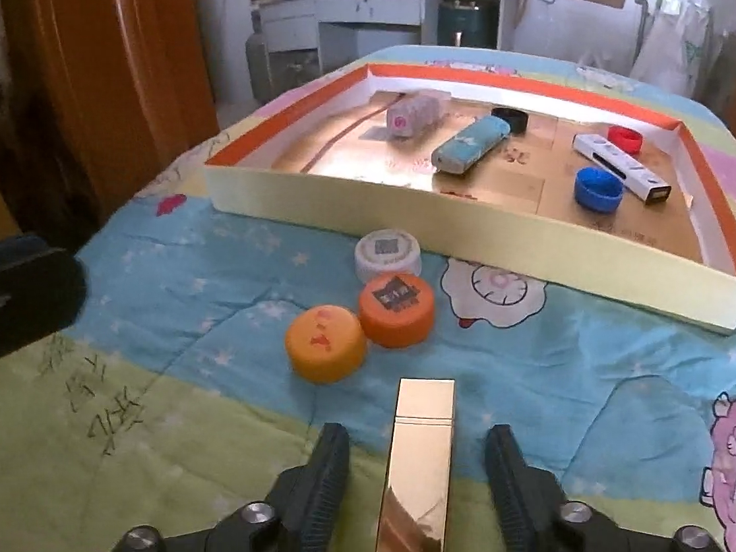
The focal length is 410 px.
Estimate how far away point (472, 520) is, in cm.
11.3
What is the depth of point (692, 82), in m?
1.00
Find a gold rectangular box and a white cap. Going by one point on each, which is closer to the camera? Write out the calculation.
Gold rectangular box: pixel (415, 491), depth: about 10.3 cm
White cap: pixel (387, 254), depth: about 17.5 cm
Comparison: 10.3 < 17.5
Closer to the camera: gold rectangular box
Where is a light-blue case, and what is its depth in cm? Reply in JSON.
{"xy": [468, 144], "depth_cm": 23.6}
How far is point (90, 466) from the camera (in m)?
0.12
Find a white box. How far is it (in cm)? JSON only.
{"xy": [618, 167], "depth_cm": 23.2}
